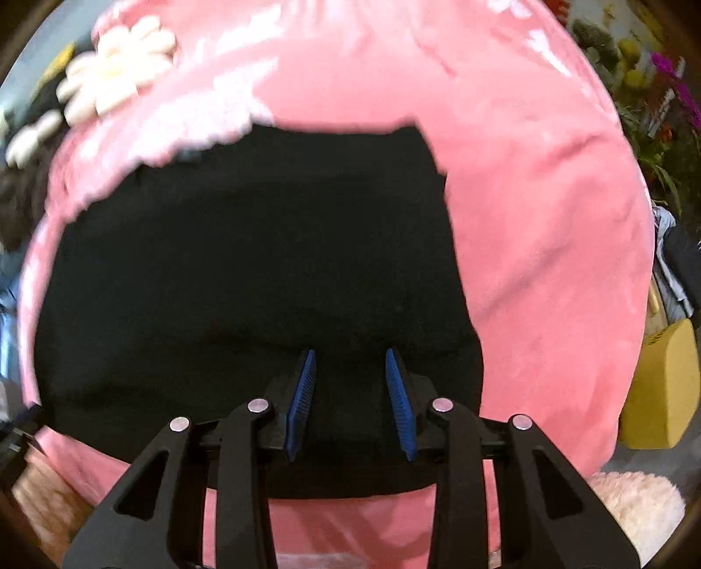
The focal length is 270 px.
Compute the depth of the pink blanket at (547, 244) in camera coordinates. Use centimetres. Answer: Somewhere near 17.6 centimetres.
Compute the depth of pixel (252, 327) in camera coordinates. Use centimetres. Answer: Somewhere near 14.4 centimetres.
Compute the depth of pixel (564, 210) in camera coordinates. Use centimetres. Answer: Somewhere near 18.5 centimetres.
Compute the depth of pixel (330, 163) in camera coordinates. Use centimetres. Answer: Somewhere near 18.3 centimetres.
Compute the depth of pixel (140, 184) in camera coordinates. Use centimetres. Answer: Somewhere near 20.2 centimetres.
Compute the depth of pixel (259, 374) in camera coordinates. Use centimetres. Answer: Somewhere near 13.5 centimetres.
